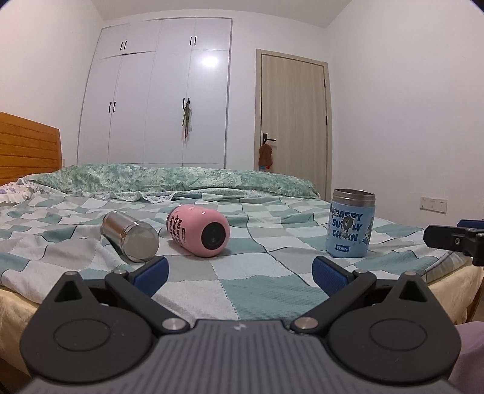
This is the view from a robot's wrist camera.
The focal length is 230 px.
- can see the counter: N
